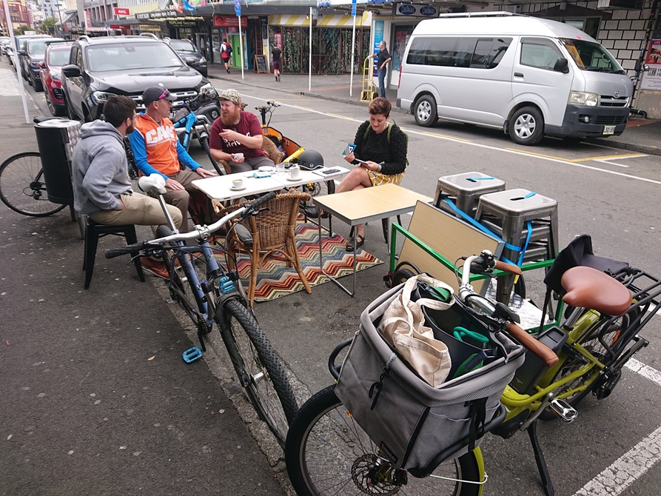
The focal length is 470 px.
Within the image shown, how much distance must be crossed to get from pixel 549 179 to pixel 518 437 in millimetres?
6127

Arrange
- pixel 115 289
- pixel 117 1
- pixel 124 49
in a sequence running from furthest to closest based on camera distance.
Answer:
pixel 117 1
pixel 124 49
pixel 115 289

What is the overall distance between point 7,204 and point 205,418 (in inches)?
176

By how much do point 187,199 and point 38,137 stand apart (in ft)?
5.75

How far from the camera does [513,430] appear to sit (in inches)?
93.0

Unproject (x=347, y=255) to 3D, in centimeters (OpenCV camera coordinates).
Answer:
(18, 8, 509)

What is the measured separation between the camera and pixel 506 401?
7.56 feet

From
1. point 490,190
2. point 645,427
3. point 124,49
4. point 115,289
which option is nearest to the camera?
point 645,427

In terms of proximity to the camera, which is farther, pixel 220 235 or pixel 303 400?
pixel 220 235

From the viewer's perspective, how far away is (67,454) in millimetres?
2574

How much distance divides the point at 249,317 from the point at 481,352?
51.1 inches

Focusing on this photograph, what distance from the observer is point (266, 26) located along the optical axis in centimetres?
2845

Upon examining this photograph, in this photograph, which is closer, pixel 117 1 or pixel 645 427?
pixel 645 427

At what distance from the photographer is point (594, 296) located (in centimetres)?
223

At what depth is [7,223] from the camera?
5.58 meters

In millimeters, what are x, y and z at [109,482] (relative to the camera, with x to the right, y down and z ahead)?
(-1127, 1193, 2412)

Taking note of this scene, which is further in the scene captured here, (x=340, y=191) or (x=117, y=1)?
(x=117, y=1)

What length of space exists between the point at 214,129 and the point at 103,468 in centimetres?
399

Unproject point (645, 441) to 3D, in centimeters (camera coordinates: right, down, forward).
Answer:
(182, 111, 273)

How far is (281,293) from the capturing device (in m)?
4.30

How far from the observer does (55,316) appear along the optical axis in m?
3.83

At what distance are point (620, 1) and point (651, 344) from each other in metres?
12.7

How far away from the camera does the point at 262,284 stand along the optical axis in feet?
14.5
